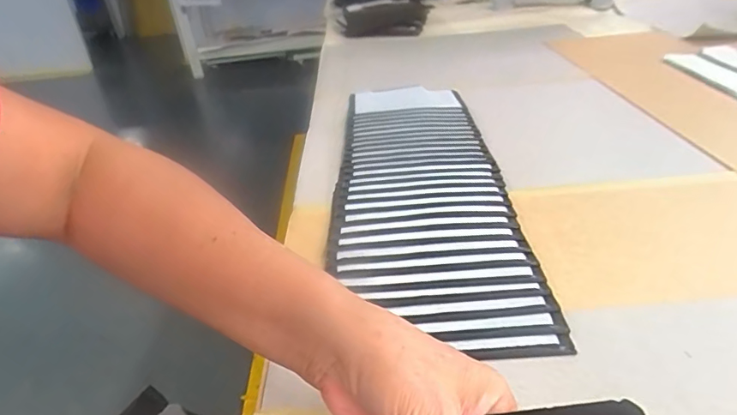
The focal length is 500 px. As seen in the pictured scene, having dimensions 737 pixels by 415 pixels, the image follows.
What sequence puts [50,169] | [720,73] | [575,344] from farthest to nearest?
[720,73] → [575,344] → [50,169]

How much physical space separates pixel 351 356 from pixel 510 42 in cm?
89.8

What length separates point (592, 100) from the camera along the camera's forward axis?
2.254 ft

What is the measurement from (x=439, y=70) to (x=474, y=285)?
620mm

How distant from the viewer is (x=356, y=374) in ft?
0.765

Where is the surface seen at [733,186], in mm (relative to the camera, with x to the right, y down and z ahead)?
(354, -20, 484)

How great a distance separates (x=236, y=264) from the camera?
0.272 m

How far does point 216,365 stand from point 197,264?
0.986 feet

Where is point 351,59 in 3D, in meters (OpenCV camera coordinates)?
(-0.036, -0.315, 1.059)

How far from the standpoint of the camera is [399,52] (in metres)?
1.039

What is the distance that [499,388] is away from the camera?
243mm

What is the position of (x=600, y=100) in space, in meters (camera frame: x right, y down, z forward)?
(0.313, -0.144, 0.671)

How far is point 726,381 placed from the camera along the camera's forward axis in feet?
0.985

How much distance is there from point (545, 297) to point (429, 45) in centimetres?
75.5

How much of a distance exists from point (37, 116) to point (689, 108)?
0.749 meters

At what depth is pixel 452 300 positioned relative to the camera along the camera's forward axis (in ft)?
1.227

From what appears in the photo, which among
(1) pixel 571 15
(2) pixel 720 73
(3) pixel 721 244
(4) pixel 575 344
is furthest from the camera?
(1) pixel 571 15

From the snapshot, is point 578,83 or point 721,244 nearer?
point 721,244

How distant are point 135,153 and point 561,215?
36.4 cm

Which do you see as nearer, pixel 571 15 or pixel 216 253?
pixel 216 253

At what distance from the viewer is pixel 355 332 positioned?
0.779 ft

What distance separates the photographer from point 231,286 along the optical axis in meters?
0.267

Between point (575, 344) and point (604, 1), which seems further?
point (604, 1)
